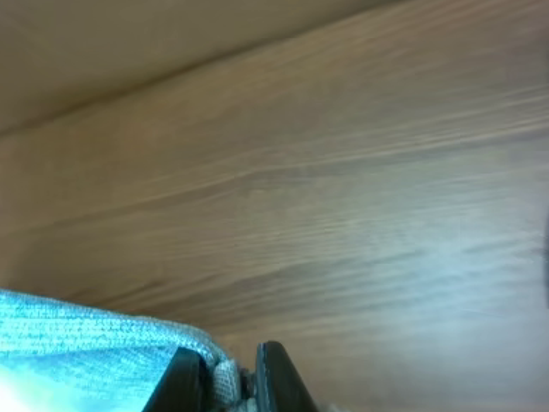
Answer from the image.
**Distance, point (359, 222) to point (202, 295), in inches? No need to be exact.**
7

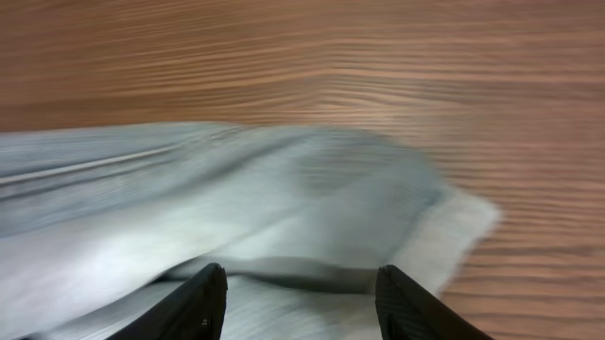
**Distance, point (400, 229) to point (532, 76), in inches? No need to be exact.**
5

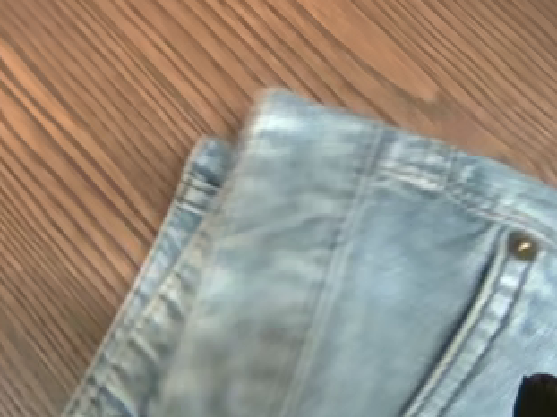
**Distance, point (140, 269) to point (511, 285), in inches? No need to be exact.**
6

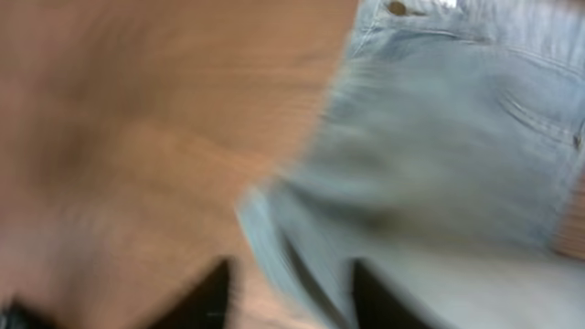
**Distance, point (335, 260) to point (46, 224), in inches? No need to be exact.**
19

